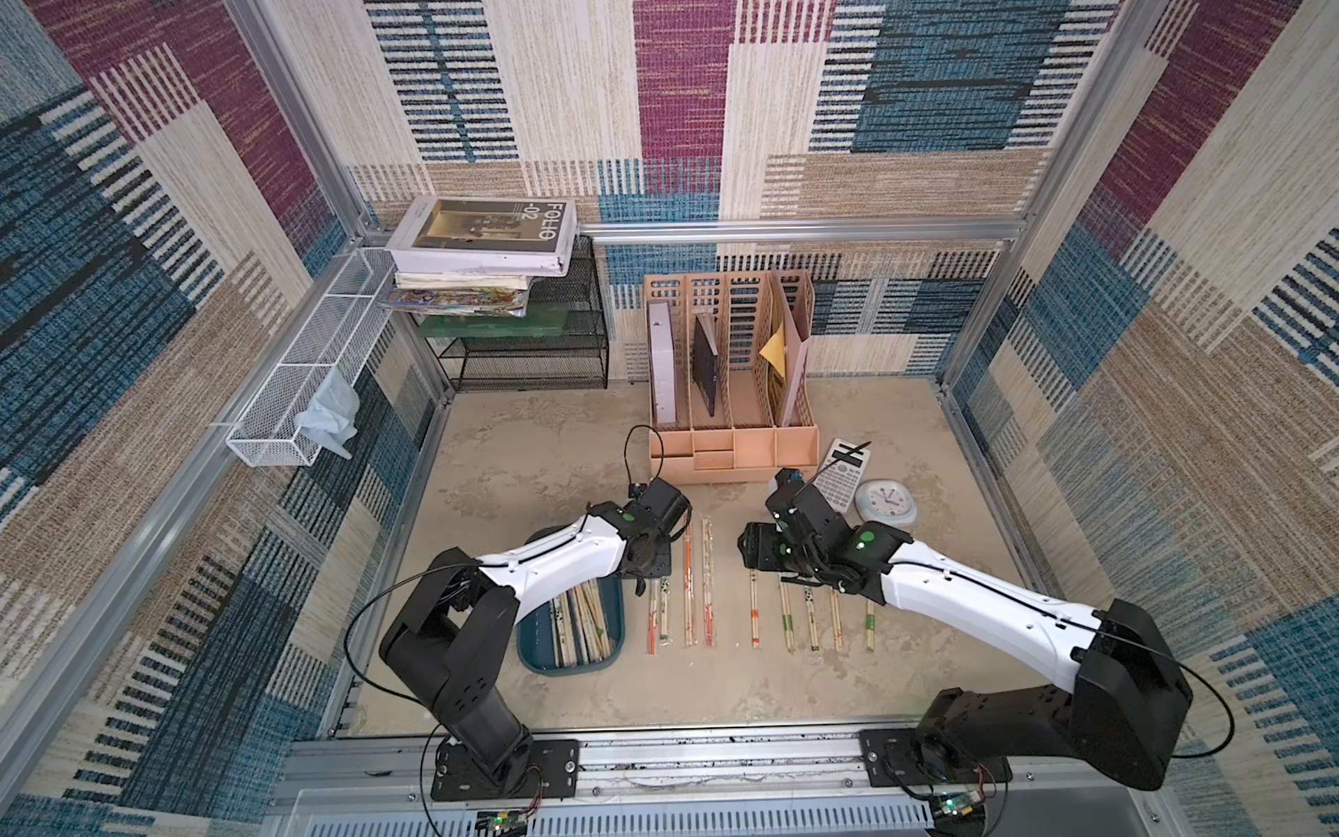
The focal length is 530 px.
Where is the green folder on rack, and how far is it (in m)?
(542, 321), 1.049 m
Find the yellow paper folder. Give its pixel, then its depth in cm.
(773, 351), 91.9 cm
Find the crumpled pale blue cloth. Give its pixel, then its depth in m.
(330, 418), 0.676 m
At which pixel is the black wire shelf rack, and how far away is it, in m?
(579, 360), 1.222 m
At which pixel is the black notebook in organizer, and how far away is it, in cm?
(704, 335), 107.0 cm
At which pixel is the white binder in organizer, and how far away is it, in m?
(660, 333), 1.039 m
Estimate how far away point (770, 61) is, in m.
0.766
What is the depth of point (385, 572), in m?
1.008
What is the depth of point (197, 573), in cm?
62.9
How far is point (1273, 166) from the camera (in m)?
0.580
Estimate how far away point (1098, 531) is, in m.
0.841
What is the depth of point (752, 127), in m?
0.841
